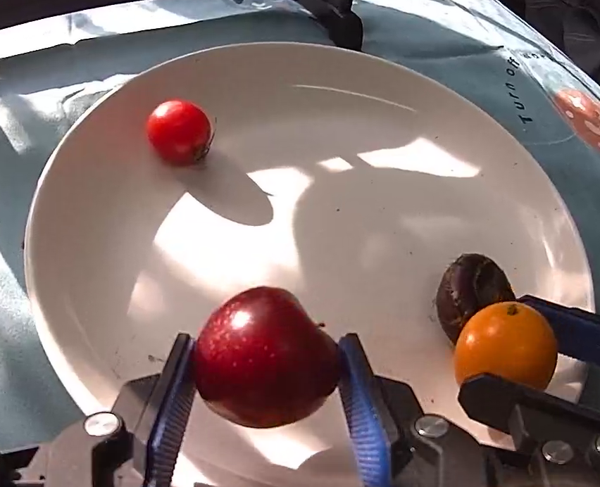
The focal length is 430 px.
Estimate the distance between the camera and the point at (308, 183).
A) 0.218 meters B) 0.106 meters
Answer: A
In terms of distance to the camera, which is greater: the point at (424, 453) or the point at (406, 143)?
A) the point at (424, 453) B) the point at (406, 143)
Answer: B
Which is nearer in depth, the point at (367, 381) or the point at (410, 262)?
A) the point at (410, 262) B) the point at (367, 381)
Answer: B
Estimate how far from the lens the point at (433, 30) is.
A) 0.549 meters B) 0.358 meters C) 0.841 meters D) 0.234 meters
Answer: B
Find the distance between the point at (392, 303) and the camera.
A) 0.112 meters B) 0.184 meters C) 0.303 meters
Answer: B
